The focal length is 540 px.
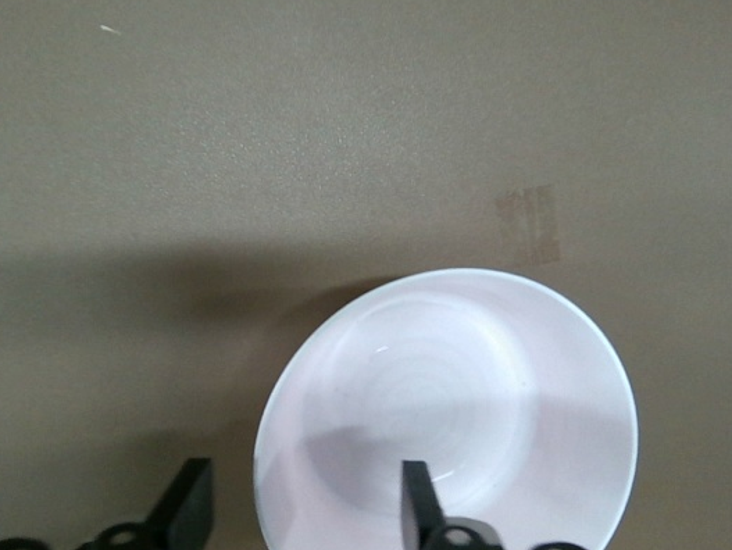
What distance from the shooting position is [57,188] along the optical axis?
0.175 meters

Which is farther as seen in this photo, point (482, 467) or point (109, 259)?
point (482, 467)

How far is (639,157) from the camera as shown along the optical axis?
211 millimetres

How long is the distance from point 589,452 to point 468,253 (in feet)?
0.263

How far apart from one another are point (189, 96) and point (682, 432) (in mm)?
232

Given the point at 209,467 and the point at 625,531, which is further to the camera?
the point at 625,531

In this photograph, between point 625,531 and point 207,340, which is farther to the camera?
point 625,531

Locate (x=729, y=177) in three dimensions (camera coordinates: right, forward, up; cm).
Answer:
(14.3, 21.8, 3.9)

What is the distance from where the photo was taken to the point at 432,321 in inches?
7.87

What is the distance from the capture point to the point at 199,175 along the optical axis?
183 mm

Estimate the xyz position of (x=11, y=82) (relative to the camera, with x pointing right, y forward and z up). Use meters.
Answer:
(-0.116, 0.170, 0.063)

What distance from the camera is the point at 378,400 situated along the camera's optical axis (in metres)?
0.200

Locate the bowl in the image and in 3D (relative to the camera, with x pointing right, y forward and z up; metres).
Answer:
(447, 417), at (0.031, 0.205, -0.054)

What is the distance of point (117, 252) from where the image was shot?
7.09 inches

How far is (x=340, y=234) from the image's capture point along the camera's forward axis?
0.193m

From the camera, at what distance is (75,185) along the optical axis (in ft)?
0.578

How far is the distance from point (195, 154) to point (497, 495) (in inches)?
6.58

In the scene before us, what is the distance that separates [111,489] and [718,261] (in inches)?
9.82
